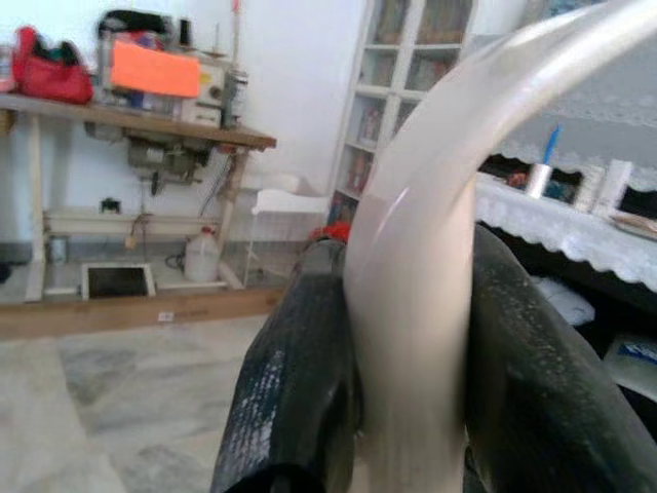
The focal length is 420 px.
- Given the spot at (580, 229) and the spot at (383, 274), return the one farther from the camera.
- the spot at (580, 229)
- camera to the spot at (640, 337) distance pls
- around 94.0 cm
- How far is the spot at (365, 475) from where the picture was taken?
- around 7.7 cm
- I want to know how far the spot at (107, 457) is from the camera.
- around 92.5 cm
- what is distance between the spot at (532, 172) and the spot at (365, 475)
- around 120.1 cm
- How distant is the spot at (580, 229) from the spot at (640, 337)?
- around 27.4 cm
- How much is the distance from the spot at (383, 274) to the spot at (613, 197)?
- around 114.5 cm
